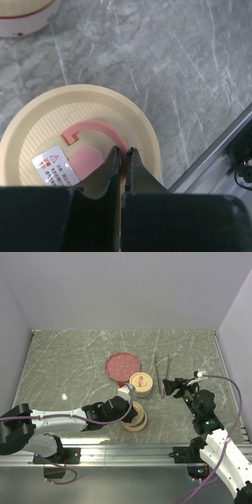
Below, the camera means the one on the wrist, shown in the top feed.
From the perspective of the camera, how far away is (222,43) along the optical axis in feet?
0.999

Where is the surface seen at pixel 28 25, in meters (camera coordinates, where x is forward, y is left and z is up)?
(0.182, 0.085, 0.087)

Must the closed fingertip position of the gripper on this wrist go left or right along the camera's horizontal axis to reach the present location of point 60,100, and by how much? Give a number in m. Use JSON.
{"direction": "left", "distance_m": 0.048}

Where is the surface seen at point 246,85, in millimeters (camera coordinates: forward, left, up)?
(321, -194, 65)

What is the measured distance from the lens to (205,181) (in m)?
0.277

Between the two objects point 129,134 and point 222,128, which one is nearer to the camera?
point 129,134

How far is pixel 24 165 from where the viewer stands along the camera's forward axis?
146 millimetres

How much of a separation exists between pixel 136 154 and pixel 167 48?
190mm

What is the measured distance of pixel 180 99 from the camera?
0.270m

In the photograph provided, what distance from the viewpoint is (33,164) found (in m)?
0.146

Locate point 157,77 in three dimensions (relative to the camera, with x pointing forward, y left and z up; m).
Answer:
(0.258, -0.040, 0.061)

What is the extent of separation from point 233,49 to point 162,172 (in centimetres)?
22.5

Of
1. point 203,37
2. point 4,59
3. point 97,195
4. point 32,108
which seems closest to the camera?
point 97,195

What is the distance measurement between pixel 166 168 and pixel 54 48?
18.8 cm

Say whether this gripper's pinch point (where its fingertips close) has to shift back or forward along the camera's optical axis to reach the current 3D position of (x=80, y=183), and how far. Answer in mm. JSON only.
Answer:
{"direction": "back", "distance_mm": 66}

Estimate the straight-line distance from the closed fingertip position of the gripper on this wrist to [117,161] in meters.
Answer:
0.035

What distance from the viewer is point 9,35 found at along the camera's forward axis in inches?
7.40

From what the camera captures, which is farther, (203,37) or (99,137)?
(203,37)

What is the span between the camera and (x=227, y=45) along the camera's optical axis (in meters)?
0.308

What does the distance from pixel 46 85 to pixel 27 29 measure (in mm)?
52

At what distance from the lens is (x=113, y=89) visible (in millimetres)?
235

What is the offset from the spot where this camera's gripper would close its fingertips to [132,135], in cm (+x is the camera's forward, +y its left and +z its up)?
(1.3, -0.4, 1.1)

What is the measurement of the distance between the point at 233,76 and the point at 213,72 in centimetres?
4.2

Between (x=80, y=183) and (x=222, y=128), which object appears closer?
(x=80, y=183)

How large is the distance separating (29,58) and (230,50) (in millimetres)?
283

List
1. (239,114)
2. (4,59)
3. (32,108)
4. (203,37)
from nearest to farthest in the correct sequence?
(32,108)
(4,59)
(203,37)
(239,114)

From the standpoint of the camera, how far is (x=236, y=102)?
310mm
